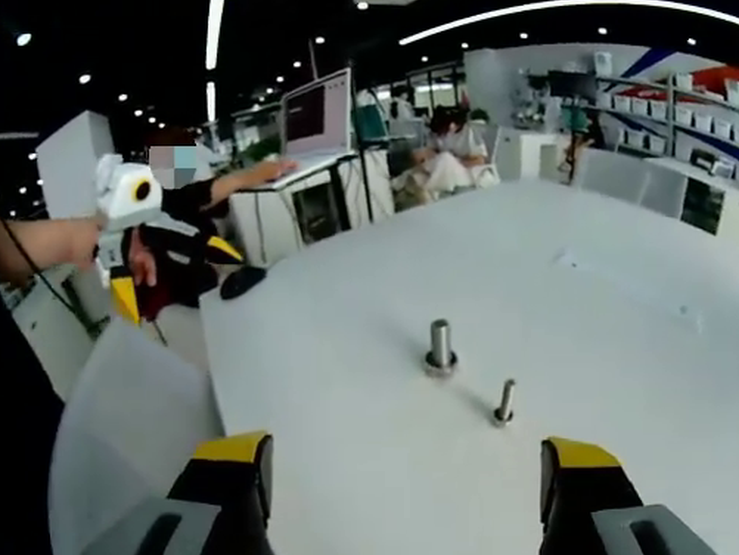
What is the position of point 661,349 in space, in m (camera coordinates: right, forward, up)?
(0.374, 0.264, -0.082)

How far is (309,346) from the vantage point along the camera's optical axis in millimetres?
405

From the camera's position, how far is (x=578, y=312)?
36.5 cm

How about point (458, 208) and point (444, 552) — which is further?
point (458, 208)

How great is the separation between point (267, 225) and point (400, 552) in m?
1.920

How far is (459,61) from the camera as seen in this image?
12.532ft

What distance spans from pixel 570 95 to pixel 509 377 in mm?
4169

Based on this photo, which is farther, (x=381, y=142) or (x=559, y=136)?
(x=559, y=136)

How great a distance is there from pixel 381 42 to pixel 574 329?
5.182 metres

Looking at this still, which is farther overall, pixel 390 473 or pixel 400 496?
pixel 390 473

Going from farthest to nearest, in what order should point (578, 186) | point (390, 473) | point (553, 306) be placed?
1. point (578, 186)
2. point (553, 306)
3. point (390, 473)

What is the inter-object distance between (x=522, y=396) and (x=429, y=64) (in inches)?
203.95

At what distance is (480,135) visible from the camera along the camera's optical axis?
2.207 m

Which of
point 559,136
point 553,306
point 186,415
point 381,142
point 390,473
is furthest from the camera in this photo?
point 559,136

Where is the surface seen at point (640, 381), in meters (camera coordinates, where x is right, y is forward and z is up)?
(0.303, 0.238, -0.110)

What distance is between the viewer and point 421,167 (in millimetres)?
2380

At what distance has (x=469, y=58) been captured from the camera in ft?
12.195

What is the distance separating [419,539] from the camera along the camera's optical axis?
0.172 metres

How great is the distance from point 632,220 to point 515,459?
783mm

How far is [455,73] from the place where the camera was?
155.07 inches

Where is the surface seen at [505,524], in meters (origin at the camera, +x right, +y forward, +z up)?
(0.100, 0.166, -0.186)

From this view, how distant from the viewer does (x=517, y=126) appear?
11.883ft

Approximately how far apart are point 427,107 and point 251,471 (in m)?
5.130
